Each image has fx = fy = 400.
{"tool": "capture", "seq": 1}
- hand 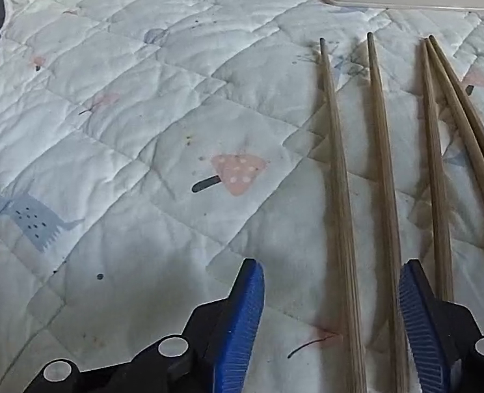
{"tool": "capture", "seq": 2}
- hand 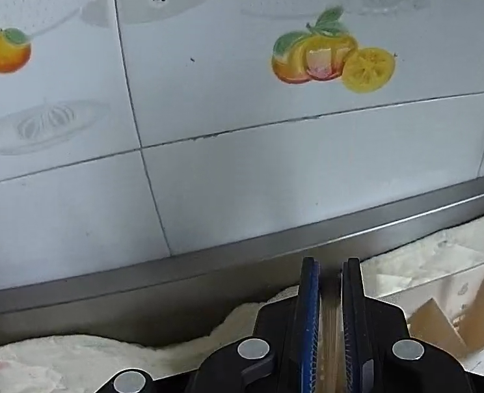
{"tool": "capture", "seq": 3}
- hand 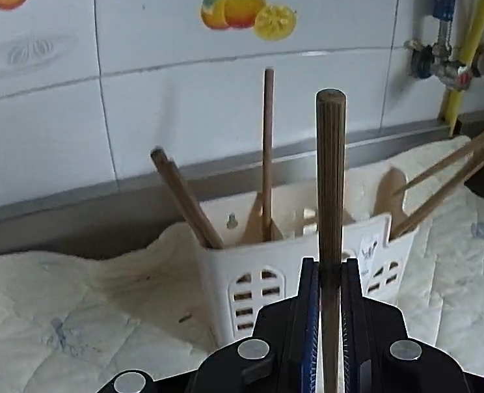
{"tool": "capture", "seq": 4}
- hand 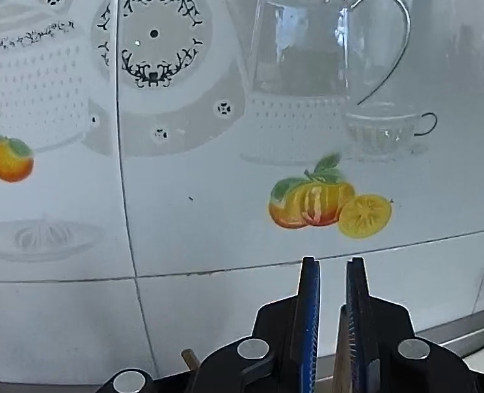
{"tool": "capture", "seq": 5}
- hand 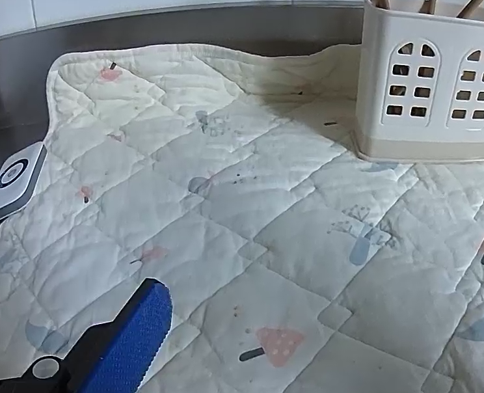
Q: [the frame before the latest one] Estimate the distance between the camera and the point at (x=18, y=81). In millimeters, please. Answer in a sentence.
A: The camera is separated from the point at (x=18, y=81) by 216 millimeters.
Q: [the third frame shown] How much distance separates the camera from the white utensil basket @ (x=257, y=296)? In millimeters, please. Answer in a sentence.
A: The white utensil basket @ (x=257, y=296) sits 301 millimeters from the camera.
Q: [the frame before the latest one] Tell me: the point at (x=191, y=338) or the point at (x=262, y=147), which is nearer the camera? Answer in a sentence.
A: Between the point at (x=262, y=147) and the point at (x=191, y=338), the nearer to the camera turns out to be the point at (x=262, y=147).
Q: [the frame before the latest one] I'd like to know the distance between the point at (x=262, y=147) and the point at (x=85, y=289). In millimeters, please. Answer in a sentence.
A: The 3D distance between the point at (x=262, y=147) and the point at (x=85, y=289) comes to 166 millimeters.
